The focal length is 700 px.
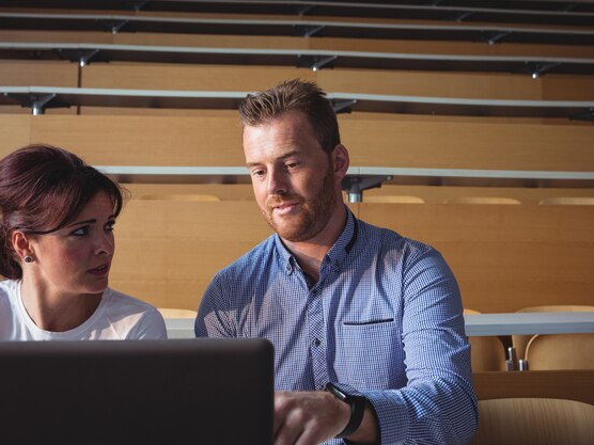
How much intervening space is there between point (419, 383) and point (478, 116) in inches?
104

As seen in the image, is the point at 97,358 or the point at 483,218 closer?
the point at 97,358

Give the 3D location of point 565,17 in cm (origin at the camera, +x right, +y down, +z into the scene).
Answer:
(155, -119, 403)

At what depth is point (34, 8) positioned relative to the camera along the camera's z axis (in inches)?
153

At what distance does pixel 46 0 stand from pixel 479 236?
116 inches

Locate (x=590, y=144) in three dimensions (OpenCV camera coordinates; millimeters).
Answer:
(1131, -301, 2691)

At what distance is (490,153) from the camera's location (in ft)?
8.60

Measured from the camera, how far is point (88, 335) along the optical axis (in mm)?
841

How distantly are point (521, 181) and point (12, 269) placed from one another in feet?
5.62

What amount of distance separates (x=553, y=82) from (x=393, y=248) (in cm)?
276

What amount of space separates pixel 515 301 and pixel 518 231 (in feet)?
0.67

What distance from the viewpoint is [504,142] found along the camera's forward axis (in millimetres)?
2638

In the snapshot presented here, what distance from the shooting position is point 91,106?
9.20 feet

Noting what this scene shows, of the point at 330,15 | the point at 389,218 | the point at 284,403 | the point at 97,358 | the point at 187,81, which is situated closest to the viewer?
the point at 97,358

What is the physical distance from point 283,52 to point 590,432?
8.37ft

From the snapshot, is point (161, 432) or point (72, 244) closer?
point (161, 432)

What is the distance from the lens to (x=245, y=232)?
1968 mm

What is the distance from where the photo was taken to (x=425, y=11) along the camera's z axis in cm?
392

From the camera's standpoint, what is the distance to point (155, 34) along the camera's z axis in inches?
139

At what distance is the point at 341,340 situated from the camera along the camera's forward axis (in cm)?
79

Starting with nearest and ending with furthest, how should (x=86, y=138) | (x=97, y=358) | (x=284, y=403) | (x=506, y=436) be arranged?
(x=97, y=358) < (x=284, y=403) < (x=506, y=436) < (x=86, y=138)

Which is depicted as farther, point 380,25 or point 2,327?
point 380,25

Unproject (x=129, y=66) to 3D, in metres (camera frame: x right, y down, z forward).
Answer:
(-0.72, -0.67, 3.05)
